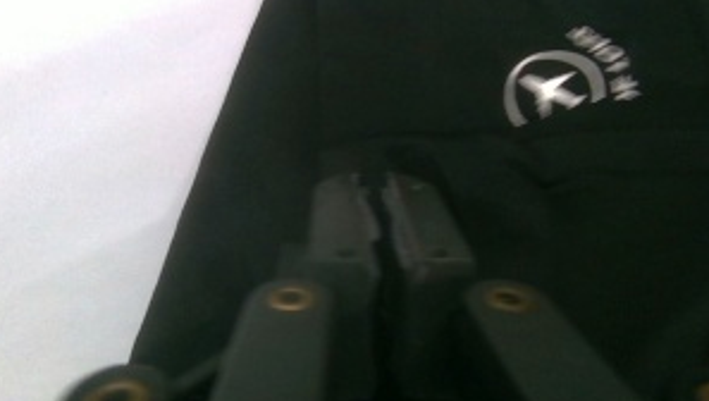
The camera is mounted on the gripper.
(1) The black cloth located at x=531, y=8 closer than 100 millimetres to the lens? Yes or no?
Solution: No.
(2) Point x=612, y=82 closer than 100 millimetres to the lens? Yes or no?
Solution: No.
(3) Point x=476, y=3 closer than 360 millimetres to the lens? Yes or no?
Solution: Yes.
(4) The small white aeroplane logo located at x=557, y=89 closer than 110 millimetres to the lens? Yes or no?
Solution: No.
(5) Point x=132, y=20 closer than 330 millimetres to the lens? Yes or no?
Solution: Yes.
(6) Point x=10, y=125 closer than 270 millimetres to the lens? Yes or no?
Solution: Yes.
